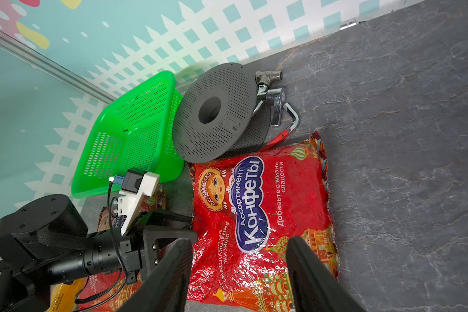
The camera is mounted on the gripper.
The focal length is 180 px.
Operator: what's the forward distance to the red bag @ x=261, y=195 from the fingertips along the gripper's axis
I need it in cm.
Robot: Around 12.9 cm forward.
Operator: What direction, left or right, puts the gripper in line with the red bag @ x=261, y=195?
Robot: Easy: right.
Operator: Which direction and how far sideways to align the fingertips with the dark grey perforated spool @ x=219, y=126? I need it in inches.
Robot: Estimate: 1.5 in to the left.
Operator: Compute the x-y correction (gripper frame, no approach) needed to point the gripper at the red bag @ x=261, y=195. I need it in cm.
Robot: The gripper should go 2.9 cm to the right and 6.8 cm down.
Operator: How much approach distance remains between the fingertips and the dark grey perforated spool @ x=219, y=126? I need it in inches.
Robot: Approx. 9.3 in.
